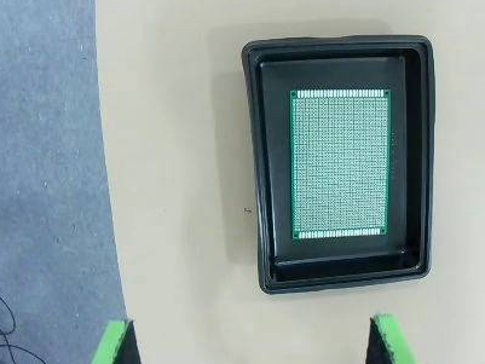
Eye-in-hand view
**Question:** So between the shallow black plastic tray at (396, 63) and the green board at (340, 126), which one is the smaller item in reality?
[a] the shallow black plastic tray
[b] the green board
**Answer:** [b]

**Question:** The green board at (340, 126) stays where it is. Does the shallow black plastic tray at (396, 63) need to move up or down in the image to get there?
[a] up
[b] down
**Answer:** [b]

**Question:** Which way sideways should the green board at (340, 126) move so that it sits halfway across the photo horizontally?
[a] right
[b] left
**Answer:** [b]

